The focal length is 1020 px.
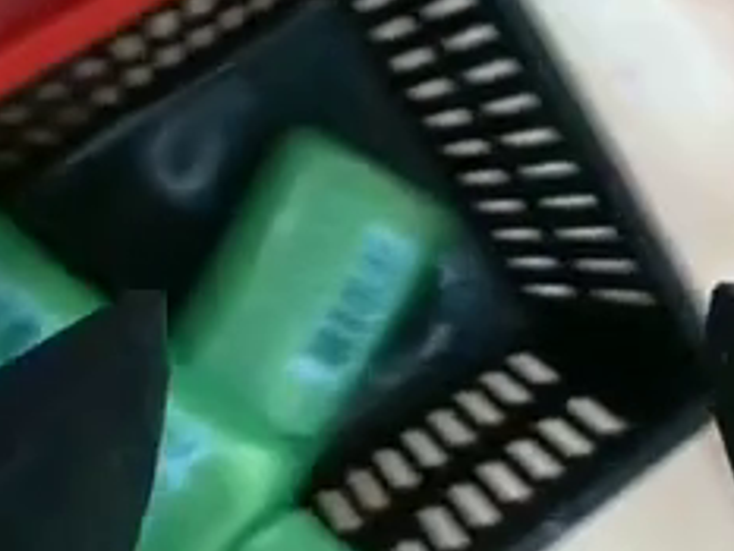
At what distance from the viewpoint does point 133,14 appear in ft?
0.48

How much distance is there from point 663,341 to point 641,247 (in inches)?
0.77

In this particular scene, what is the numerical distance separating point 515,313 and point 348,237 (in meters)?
0.05

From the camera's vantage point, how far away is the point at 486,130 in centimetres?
19.3

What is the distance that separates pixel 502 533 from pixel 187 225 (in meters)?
0.08

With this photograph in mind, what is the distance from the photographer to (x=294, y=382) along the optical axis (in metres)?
0.19

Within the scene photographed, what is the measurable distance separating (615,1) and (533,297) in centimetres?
6.9

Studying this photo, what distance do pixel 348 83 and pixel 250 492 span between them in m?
0.09

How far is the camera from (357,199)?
0.19 metres

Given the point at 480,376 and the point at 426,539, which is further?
the point at 480,376

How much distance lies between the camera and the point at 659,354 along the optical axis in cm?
18.7

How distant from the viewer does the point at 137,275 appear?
205mm

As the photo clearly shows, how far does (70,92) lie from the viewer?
16.7 cm

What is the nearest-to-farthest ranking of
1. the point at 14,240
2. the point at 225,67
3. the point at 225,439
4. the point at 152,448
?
the point at 152,448, the point at 225,439, the point at 14,240, the point at 225,67

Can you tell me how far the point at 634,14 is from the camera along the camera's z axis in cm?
22.5

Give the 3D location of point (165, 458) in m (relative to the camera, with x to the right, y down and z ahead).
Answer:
(-0.031, 0.027, 0.159)

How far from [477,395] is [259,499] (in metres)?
0.07

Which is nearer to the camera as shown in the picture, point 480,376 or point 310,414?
point 310,414

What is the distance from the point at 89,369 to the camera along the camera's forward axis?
8.6cm

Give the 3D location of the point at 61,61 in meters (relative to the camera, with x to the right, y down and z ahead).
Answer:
(-0.044, -0.031, 0.147)

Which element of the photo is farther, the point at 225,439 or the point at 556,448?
the point at 556,448

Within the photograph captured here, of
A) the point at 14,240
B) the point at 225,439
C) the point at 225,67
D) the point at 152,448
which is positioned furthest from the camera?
the point at 225,67

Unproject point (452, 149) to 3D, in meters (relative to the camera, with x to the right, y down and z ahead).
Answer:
(0.017, -0.026, 0.206)
